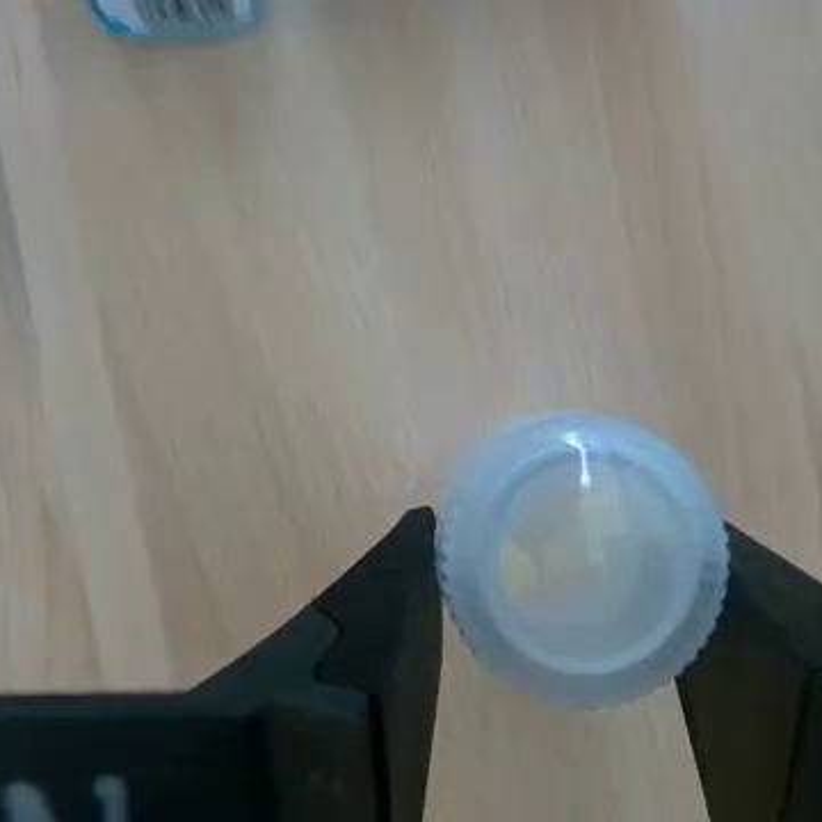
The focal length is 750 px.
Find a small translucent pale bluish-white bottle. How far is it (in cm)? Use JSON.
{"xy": [581, 537], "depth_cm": 7.4}
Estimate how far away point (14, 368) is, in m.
0.296
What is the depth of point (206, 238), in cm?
16.1
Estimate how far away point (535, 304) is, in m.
0.165
